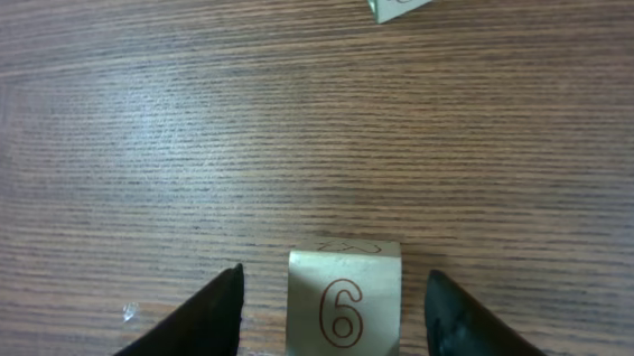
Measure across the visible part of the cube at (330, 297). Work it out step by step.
Real size: about 2.8 cm
Endpoints: (288, 296), (400, 299)
Apparent size = sqrt((400 - 288)^2 + (299 - 296)^2) = 112 px
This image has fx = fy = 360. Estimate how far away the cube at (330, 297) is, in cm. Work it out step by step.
Distance = focal length * real size / apparent size = 360 * 2.8 / 112 = 9.0 cm
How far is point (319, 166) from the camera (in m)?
0.130
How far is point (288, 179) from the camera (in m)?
0.132
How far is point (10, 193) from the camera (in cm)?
15.1
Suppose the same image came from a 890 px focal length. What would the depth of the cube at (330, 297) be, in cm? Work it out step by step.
Distance = focal length * real size / apparent size = 890 * 2.8 / 112 = 22.2 cm
